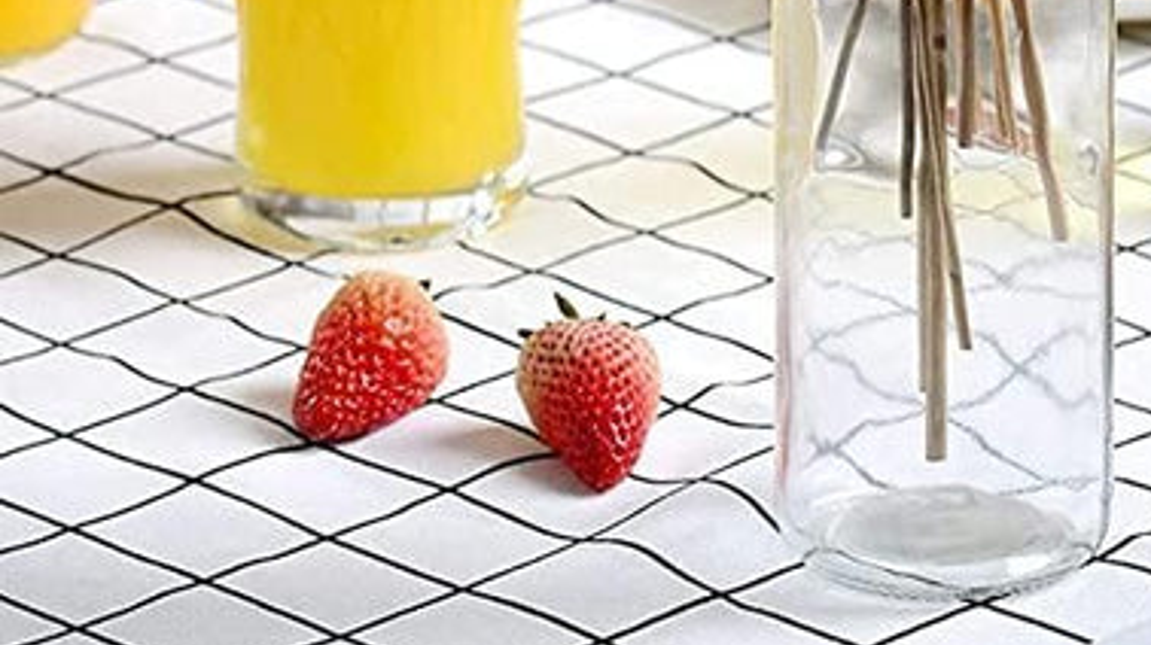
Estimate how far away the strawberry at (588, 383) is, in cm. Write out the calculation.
Opposite edges: (591, 317), (592, 492)
True size ≈ 3.8 cm
Size in pixels = √((592 − 591)² + (492 − 317)²) = 175 px
Focal length ≈ 7250 px
Distance = focal length × true size / size in pixels = 7250 × 3.8 / 175 = 157.4 cm
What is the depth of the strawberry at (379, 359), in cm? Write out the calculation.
Opposite edges: (364, 271), (363, 438)
True size ≈ 3.7 cm
Size in pixels = √((364 − 363)² + (438 − 271)²) = 167 px
Distance = focal length × true size / size in pixels = 7250 × 3.7 / 167 = 160.6 cm
